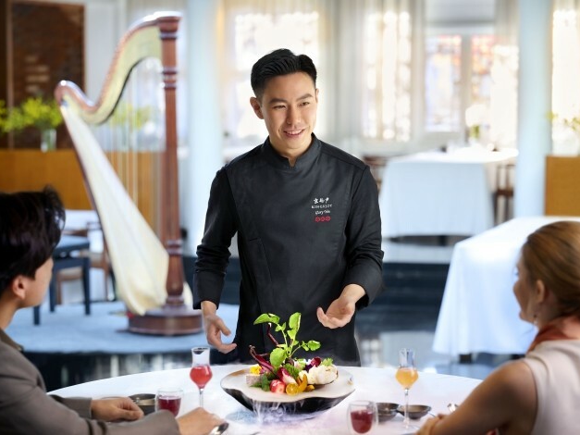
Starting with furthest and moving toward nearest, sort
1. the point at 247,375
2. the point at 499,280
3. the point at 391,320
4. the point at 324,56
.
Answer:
the point at 324,56 → the point at 391,320 → the point at 499,280 → the point at 247,375

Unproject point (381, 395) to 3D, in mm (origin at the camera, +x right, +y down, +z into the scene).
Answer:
(208, 404, 2408)

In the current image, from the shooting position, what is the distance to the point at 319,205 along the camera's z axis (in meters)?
2.64

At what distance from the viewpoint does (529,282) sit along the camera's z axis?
177cm

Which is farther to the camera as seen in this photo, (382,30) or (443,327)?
(382,30)

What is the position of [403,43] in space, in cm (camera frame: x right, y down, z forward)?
(139, -213, 1301)

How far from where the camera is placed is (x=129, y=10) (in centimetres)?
1264

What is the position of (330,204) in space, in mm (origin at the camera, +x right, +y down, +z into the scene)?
(102, -33, 2648)

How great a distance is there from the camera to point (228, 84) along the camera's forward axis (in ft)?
42.8

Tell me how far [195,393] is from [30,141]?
9922mm

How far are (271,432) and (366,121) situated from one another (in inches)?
435

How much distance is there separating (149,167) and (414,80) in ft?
15.5

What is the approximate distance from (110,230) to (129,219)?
6.9 inches

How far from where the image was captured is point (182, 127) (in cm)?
1238

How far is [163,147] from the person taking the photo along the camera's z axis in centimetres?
653

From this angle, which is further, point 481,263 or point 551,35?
point 551,35

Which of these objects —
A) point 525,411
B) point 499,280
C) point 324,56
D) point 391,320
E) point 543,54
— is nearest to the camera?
point 525,411

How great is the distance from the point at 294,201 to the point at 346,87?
34.4 feet

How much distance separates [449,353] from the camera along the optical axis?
591cm

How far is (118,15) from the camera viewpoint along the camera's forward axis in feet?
41.0

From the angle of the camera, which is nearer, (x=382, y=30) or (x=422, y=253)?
(x=422, y=253)

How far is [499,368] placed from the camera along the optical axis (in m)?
1.75

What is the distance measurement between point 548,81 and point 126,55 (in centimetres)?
437
